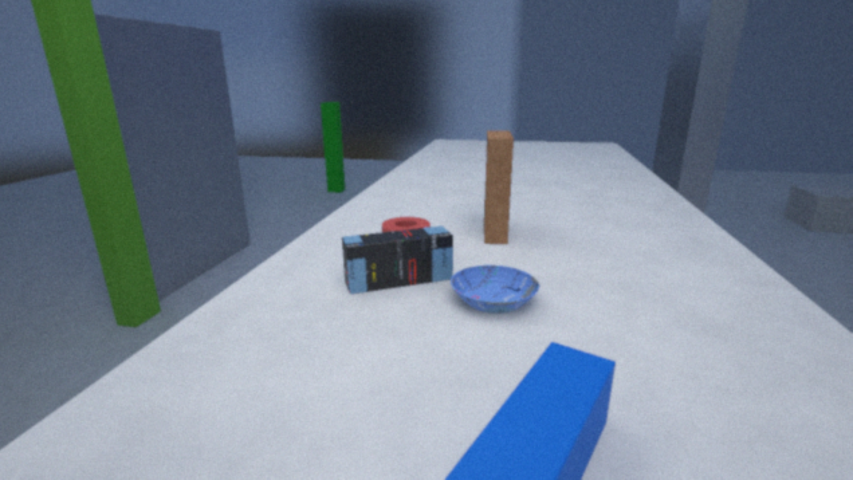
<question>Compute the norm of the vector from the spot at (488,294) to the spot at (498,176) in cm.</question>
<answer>18.6 centimetres</answer>
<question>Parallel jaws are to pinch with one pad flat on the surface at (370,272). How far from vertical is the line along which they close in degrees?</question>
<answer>90°</answer>
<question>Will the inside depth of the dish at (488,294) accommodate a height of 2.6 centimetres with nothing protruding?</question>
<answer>no</answer>
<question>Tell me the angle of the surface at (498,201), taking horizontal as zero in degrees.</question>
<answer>90°</answer>
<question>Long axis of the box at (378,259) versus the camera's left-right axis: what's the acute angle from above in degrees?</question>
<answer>18°</answer>
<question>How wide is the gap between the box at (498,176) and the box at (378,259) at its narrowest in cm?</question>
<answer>10.3 centimetres</answer>
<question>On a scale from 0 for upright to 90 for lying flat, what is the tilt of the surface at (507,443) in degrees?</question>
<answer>90°</answer>
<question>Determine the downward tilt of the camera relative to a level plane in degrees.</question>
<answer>20°</answer>
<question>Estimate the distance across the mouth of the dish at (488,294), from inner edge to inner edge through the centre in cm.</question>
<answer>8.7 centimetres</answer>
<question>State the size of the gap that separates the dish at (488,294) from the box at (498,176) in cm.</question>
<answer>12.1 centimetres</answer>
